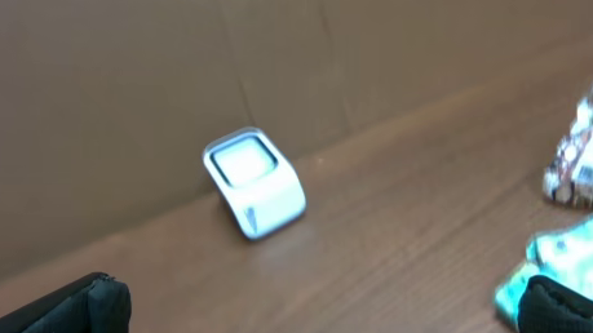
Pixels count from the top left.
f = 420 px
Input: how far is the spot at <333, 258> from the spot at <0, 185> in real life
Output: About 43.9 centimeters
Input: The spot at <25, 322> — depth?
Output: About 7.3 centimeters
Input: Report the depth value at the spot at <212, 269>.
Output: About 51.1 centimeters
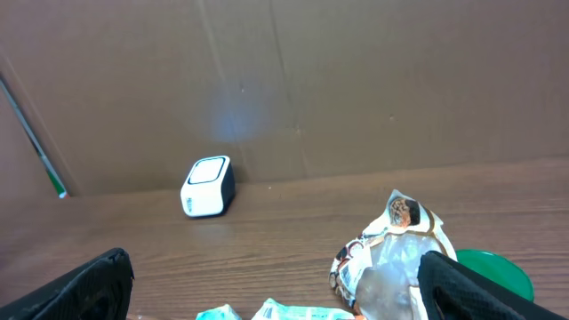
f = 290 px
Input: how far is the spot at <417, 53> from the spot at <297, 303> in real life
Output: About 45.3 centimeters
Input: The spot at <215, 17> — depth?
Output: About 57.5 centimeters
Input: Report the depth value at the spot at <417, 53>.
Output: About 50.8 centimeters
